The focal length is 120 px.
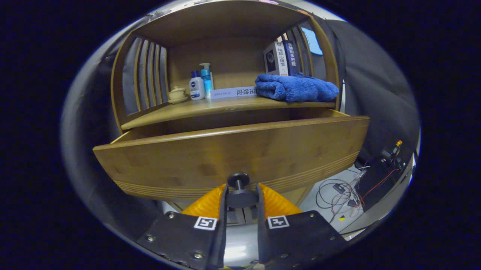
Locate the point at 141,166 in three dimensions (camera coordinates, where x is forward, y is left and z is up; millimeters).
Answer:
(119, 139, -42)

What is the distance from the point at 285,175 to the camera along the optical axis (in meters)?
0.155

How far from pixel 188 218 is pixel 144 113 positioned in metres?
0.390

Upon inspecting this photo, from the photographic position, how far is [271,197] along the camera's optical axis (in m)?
0.105

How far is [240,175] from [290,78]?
0.218 m

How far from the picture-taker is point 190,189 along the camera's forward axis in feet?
0.467

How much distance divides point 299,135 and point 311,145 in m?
0.029

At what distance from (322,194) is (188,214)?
112.3 cm

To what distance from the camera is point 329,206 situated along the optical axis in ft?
2.158

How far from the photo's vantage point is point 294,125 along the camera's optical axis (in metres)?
0.124

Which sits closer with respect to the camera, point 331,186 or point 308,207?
point 308,207

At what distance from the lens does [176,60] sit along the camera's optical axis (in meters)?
0.397

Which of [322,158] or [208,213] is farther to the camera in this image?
[322,158]

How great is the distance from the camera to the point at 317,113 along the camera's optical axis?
0.281m

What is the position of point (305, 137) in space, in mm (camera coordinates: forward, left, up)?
(133, -73, 3)

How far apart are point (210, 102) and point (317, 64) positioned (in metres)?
0.355

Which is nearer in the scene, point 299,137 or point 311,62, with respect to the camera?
point 299,137

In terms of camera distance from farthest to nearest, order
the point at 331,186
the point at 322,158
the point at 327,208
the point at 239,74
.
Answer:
the point at 331,186 → the point at 327,208 → the point at 239,74 → the point at 322,158

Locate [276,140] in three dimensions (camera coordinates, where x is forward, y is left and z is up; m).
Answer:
(0.129, -0.036, -0.001)

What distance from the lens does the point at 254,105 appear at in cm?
21.9

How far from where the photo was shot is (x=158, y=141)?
0.110 meters

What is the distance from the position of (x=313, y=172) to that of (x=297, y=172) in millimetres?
35

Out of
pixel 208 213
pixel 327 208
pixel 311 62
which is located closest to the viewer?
pixel 208 213
